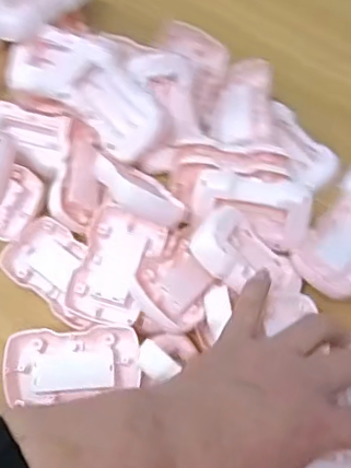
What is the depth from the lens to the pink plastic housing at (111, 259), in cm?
44.7
